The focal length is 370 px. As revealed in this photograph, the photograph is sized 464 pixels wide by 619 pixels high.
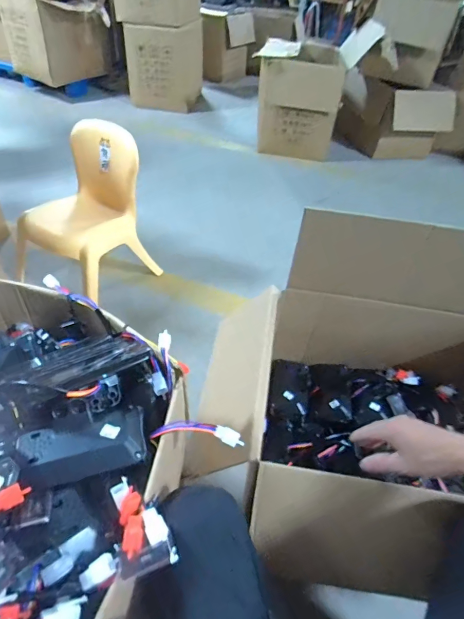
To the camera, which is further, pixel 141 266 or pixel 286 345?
pixel 141 266

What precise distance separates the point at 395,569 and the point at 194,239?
180.2 cm

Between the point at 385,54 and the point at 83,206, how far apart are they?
5.294ft

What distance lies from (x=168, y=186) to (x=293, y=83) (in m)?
0.813

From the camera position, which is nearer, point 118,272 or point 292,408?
point 292,408

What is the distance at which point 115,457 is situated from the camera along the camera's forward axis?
0.443m

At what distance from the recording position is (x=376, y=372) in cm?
94.3

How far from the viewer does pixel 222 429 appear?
462 millimetres

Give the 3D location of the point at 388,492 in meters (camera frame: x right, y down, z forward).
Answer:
(0.236, 0.276, 0.566)

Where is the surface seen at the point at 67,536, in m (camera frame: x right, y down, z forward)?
(-0.168, 0.232, 0.378)

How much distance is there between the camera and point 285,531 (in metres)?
0.633

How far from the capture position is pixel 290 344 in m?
1.085

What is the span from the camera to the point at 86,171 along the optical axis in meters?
1.243

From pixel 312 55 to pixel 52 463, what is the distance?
2337 mm

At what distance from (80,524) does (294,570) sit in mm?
421

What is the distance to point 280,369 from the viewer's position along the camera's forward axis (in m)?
0.975

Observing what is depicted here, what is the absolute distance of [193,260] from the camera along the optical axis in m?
2.171

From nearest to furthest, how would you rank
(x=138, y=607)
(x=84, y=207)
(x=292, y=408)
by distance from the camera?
(x=138, y=607), (x=292, y=408), (x=84, y=207)

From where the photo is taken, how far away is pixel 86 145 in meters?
1.201

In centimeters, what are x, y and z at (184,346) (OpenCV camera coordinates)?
(-14.4, 11.2, 112.3)

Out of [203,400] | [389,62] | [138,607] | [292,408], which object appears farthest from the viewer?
[389,62]

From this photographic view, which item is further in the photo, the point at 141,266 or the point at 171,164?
the point at 171,164

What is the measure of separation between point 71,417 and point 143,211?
6.242 ft
